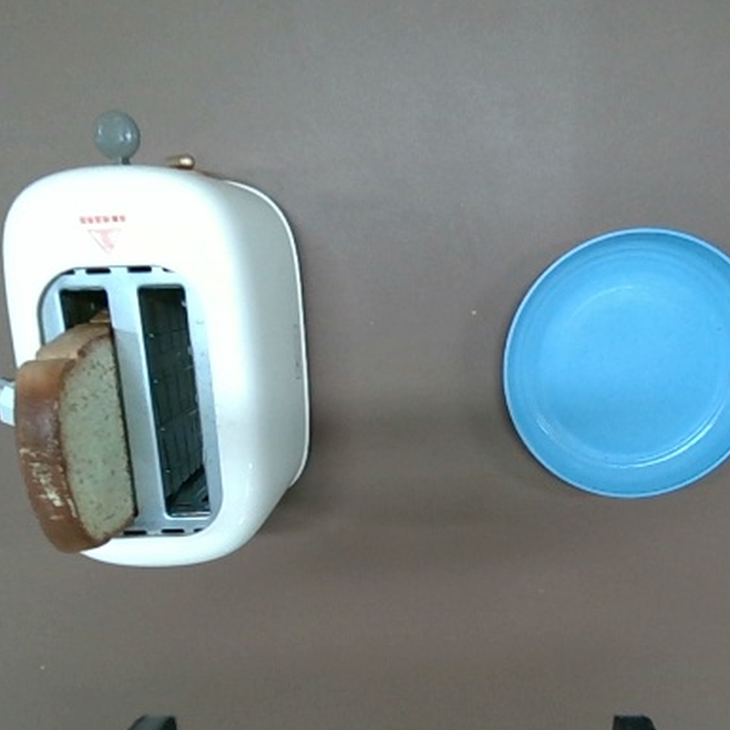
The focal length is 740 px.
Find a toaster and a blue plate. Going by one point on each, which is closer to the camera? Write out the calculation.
Toaster: at (179, 251), depth ≈ 38.1 cm
Blue plate: at (638, 346), depth ≈ 55.4 cm
Depths: 38.1 < 55.4
Closer to the camera: toaster
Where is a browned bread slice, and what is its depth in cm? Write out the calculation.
Pixel: (73, 454)
Opposite edges: (58, 337), (86, 548)
Apparent size = √((86 − 58)² + (548 − 337)²) = 213 px
True size ≈ 10.5 cm
Depth = focal length × true size / apparent size = 740 × 10.5 / 213 = 36.5 cm
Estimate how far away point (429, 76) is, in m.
0.507
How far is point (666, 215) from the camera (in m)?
0.534
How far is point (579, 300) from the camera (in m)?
0.544
